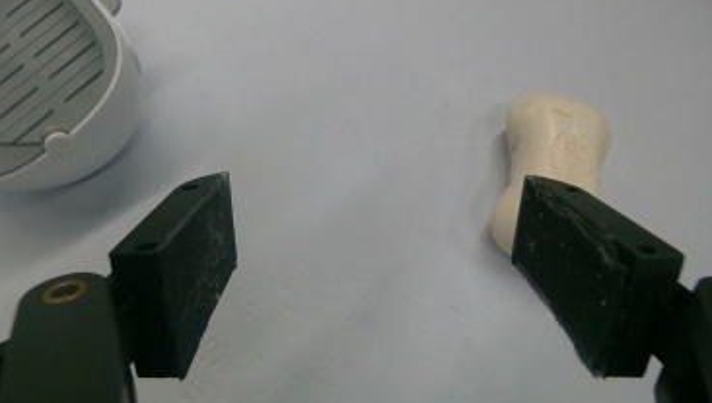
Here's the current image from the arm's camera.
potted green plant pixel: Not in frame.
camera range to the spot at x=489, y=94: 25.0 cm.
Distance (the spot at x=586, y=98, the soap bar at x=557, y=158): 8.9 cm.
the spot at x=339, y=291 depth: 18.6 cm.
